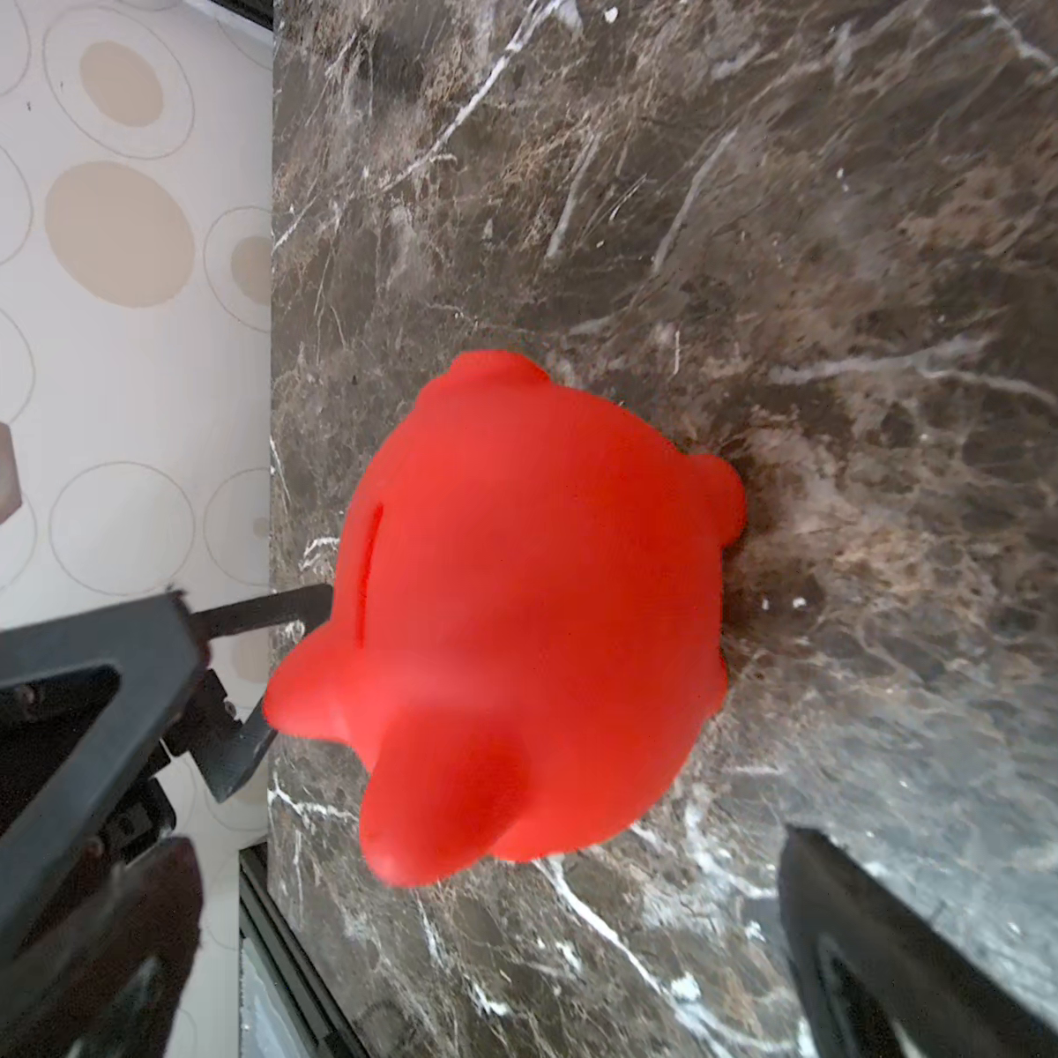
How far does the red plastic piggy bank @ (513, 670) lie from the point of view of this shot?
~11.9 cm
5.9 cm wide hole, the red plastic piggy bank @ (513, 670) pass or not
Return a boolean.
False
